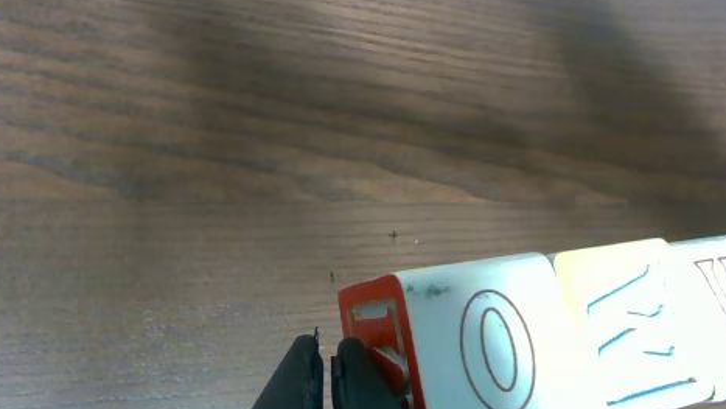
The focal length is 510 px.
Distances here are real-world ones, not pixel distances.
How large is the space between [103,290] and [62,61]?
99mm

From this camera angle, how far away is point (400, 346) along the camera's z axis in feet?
0.26

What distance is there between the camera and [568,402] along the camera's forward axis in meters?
0.08

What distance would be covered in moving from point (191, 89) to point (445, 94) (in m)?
0.14

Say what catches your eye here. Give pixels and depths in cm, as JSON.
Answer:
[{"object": "pale yellow block", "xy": [630, 324], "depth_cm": 9.3}]

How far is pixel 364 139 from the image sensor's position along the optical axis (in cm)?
25.4

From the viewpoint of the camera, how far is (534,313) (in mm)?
85

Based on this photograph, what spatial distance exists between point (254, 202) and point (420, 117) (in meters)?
0.10

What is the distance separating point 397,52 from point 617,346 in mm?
213

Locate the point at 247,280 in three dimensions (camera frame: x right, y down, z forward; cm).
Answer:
(-5.0, 3.3, 21.8)

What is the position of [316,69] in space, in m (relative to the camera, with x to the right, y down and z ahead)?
(-0.024, -0.068, 0.251)

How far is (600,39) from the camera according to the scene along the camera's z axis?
33.9 cm

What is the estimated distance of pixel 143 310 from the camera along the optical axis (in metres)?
0.20

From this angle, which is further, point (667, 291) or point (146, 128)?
point (146, 128)

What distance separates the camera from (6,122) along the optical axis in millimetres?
191

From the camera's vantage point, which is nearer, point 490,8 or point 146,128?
point 146,128

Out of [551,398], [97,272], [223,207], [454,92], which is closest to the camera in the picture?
[551,398]

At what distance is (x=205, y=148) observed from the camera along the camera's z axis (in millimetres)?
221
